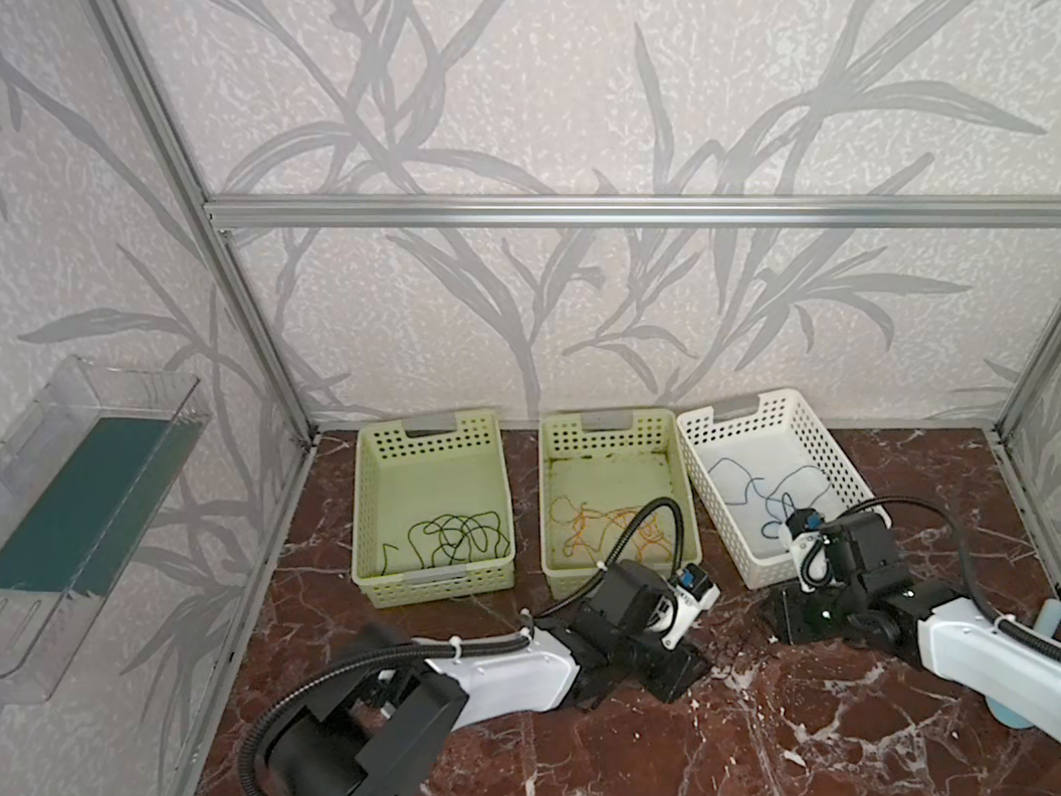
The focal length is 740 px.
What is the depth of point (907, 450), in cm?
121.3
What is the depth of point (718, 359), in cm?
119.1
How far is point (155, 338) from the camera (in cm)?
90.3
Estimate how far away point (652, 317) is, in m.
1.12
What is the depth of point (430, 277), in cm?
106.3
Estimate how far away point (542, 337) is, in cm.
114.8
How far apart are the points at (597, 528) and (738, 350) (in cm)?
36.4
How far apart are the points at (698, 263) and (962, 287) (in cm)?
39.1
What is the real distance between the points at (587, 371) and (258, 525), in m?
0.57
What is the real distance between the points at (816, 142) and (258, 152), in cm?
69.4
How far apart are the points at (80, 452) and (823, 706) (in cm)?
88.3
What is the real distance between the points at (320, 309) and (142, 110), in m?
0.32
